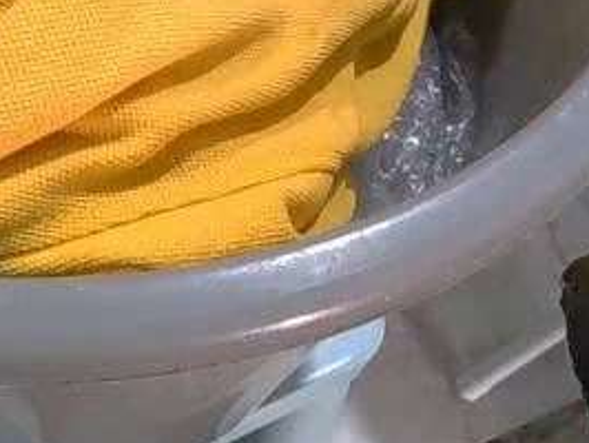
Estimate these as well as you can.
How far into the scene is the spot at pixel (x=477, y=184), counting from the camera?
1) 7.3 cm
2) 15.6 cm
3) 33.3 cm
2
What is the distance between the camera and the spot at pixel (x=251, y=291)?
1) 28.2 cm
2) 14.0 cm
2
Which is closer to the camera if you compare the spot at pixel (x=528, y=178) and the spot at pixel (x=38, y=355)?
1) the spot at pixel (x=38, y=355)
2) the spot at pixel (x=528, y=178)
1
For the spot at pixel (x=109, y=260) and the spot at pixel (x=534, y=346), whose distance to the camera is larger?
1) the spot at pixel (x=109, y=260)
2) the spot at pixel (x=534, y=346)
2
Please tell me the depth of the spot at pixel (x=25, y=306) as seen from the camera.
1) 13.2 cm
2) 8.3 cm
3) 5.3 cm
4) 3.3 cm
1
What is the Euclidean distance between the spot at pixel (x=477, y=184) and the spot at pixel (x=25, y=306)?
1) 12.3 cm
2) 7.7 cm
2
